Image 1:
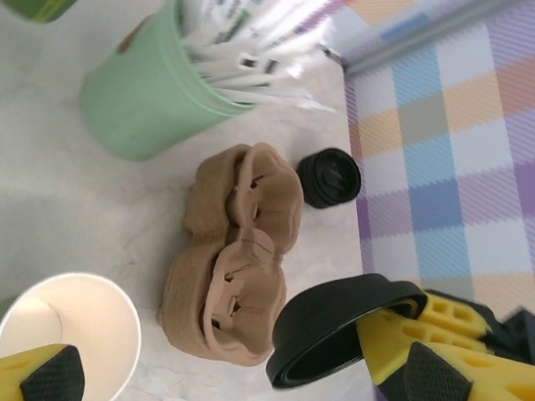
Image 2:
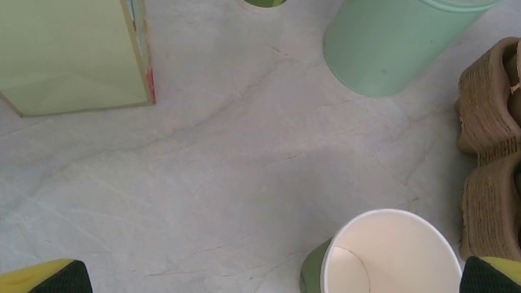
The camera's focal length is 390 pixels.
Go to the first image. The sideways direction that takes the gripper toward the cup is left.
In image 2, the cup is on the right.
